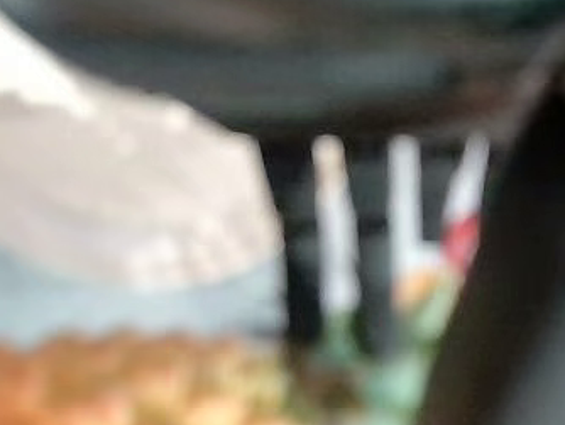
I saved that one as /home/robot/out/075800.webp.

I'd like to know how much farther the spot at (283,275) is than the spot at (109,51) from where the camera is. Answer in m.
0.087m

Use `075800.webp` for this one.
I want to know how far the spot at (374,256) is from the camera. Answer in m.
0.140m

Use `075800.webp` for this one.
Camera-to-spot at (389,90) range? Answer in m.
0.065m

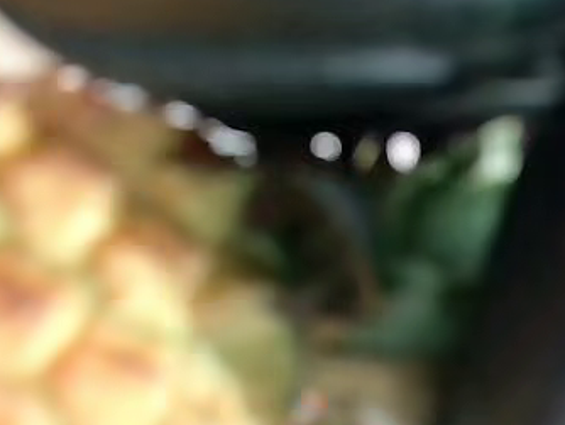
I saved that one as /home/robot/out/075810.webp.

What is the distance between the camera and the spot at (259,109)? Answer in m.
0.070m

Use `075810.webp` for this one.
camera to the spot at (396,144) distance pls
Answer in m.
0.083m

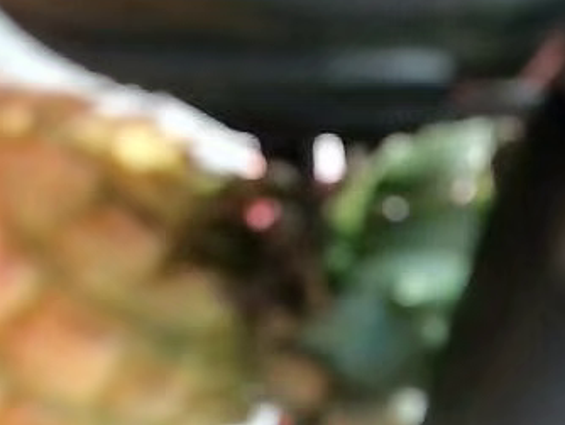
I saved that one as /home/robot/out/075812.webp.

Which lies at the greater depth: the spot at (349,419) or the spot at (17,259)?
The spot at (17,259)

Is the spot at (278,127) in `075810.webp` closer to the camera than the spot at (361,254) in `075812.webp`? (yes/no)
Yes

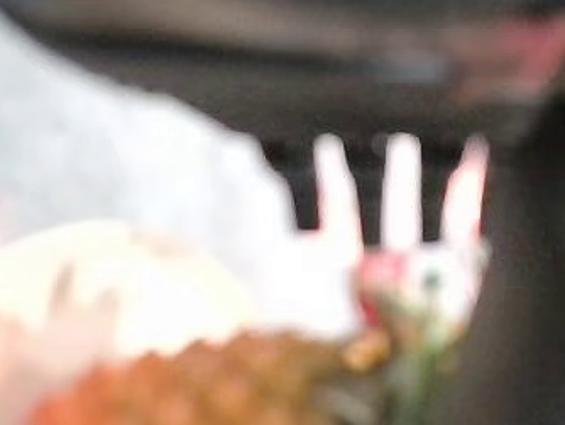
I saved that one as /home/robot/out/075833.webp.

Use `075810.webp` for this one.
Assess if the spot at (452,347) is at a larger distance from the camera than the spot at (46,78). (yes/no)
No

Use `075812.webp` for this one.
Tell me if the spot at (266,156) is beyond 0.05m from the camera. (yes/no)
Yes

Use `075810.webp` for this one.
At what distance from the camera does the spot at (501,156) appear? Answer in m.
0.077m

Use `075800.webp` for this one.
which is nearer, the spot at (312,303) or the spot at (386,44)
The spot at (386,44)

